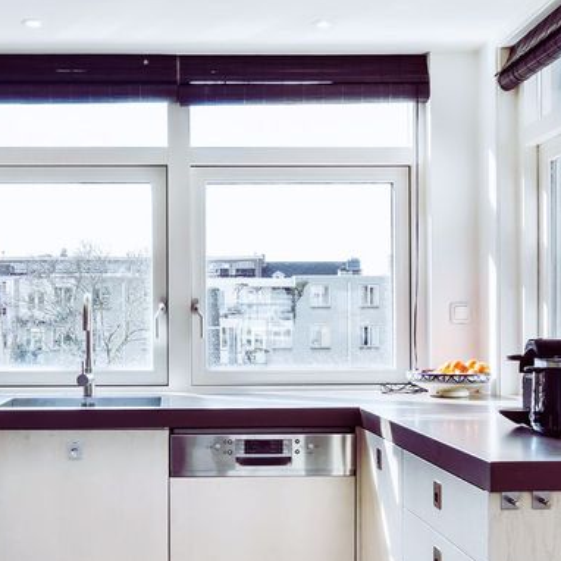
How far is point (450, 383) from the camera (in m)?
2.809
